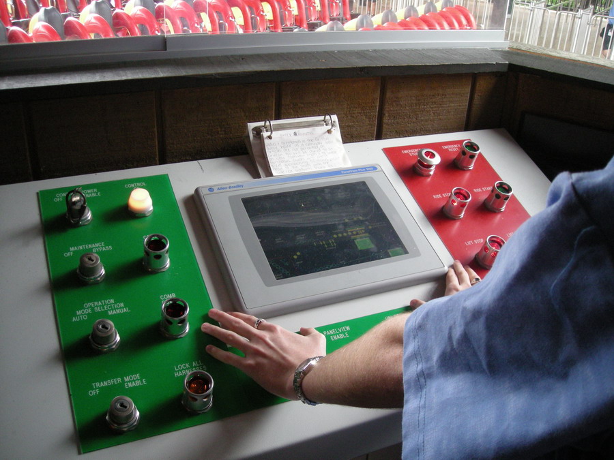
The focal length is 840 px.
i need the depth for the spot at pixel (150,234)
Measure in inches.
about 45.6 inches
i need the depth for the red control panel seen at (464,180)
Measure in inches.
about 52.6 inches
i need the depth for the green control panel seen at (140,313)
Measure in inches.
about 42.3 inches
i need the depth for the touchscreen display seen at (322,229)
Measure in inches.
about 47.4 inches
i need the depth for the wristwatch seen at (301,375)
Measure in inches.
about 39.4 inches
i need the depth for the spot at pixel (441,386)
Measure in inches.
about 32.1 inches
